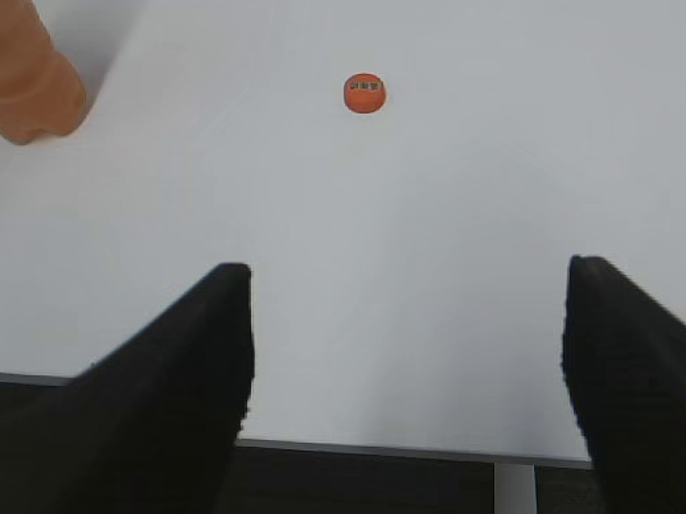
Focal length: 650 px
Estimate the distance from the camera to the bottle.
Answer:
Estimated at 39.8 cm.
Is the bottle to the gripper's left or to its right?
Answer:
The bottle? left.
